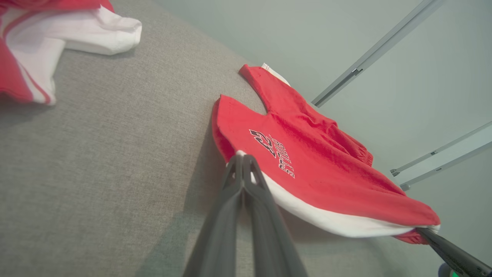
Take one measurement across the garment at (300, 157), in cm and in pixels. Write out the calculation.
Physical size: about 25.2 cm
Edges: (225, 95), (394, 235)
Size in pixels = sqrt((394 - 225)^2 + (235 - 95)^2) = 219 px
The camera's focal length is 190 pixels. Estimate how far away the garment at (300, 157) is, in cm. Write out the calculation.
Depth = focal length * physical size / size in pixels = 190 * 25.2 / 219 = 21.9 cm
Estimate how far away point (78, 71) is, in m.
0.146
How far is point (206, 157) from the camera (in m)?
0.176
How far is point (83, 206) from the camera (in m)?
0.108
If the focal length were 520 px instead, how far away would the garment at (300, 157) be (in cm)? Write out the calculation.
Depth = focal length * physical size / size in pixels = 520 * 25.2 / 219 = 59.8 cm
